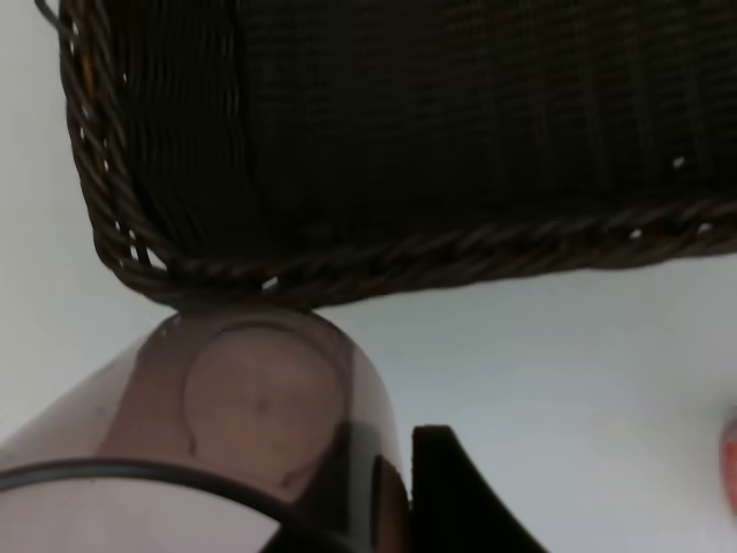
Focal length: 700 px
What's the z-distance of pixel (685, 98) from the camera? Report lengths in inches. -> 11.2in.
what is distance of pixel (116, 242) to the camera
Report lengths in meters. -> 0.187m.
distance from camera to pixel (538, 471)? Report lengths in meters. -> 0.286m.
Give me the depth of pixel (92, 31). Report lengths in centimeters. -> 18.9cm.
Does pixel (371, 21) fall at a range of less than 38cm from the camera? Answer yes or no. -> Yes.
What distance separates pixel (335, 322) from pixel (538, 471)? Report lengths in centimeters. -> 10.2cm.
